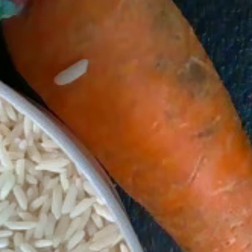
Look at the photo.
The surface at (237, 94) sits 116 mm from the camera.
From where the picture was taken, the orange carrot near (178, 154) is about 93 mm away.
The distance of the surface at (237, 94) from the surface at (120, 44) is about 38 mm.
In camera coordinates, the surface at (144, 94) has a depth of 91 mm.
